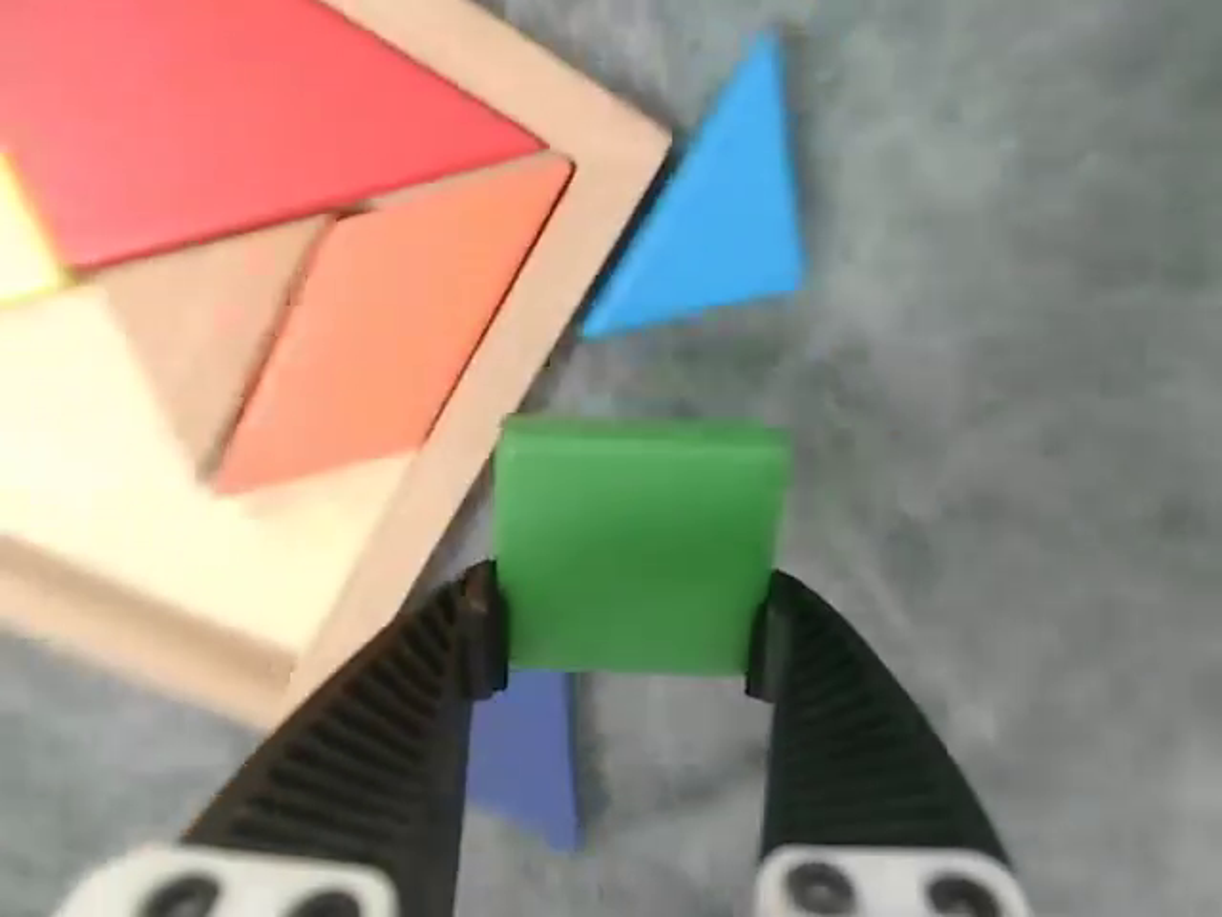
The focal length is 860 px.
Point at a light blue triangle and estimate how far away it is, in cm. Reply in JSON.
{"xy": [716, 201], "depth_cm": 12.8}
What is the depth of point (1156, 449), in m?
0.16
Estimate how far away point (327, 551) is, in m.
0.15
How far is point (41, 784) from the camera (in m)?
0.17
